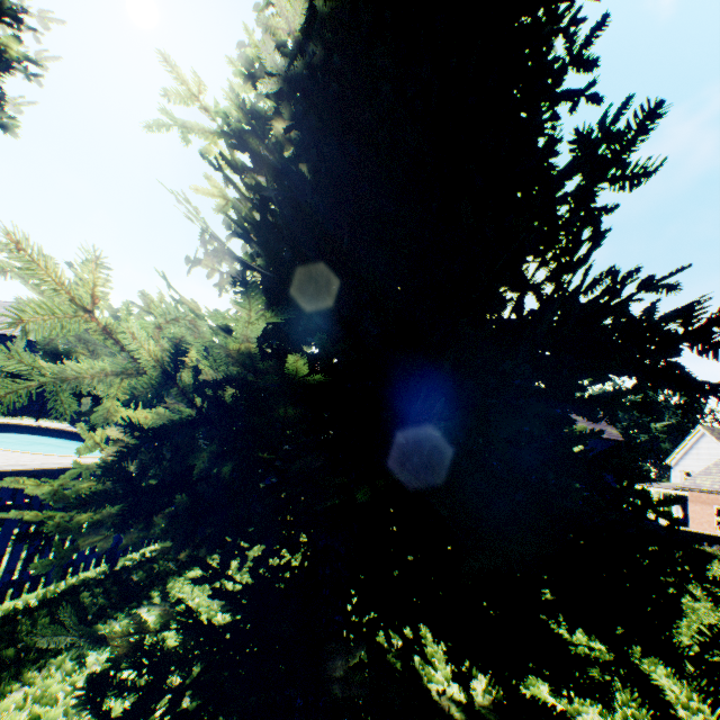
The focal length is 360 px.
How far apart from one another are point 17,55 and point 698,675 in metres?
8.82

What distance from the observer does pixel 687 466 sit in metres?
43.4

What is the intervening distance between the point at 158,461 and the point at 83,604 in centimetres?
440

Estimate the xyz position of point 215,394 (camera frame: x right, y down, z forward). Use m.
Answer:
(-0.67, 0.16, 1.67)

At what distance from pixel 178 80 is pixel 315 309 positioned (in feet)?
8.35

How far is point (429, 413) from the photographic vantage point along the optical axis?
2.64 metres

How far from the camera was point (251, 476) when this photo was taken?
2.26m

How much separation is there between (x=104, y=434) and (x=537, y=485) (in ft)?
12.1

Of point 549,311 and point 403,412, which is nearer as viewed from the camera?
point 549,311

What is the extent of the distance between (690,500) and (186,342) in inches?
1370

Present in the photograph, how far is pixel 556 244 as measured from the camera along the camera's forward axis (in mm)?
1625

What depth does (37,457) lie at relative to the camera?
1278 cm

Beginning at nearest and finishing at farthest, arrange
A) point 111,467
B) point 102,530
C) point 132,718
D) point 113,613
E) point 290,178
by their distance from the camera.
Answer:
point 111,467 → point 132,718 → point 102,530 → point 290,178 → point 113,613

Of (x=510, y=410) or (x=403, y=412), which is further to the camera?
(x=403, y=412)

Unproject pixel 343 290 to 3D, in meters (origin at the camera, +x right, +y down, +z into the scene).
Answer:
(-0.13, -0.54, 2.81)

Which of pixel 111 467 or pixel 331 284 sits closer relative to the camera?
pixel 111 467

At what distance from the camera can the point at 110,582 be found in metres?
4.76

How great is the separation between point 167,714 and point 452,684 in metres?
3.49

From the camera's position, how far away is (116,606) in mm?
4258

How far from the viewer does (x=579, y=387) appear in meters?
1.94

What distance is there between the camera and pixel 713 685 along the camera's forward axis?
59.1 inches

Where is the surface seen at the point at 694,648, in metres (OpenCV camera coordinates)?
(5.48, 4.72, 5.89)

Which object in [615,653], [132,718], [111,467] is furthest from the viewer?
[615,653]
